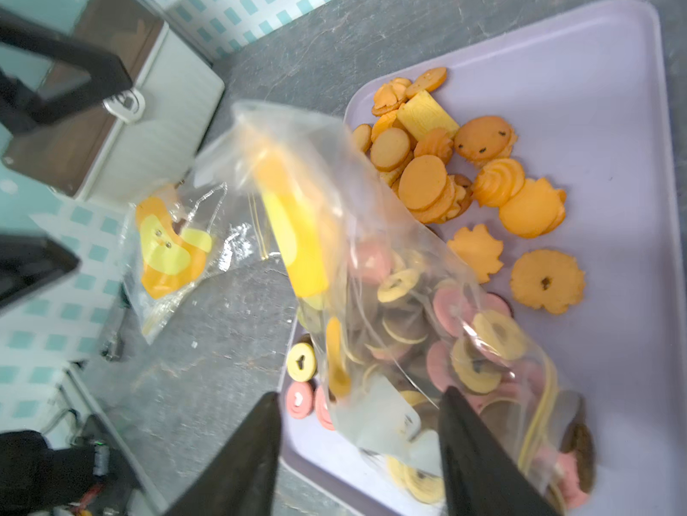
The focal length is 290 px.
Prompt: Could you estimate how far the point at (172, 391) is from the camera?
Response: 40.4 centimeters

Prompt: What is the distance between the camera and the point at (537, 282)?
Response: 18.8 centimeters

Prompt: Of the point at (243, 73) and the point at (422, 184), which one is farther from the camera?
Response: the point at (243, 73)

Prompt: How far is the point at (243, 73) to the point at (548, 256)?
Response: 63.9 centimeters

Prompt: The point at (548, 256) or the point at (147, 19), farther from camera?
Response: the point at (147, 19)

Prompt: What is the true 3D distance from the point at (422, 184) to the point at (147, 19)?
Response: 57.0 centimeters

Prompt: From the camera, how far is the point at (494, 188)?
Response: 20.9 centimeters

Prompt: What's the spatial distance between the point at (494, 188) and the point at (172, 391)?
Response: 44.8 centimeters

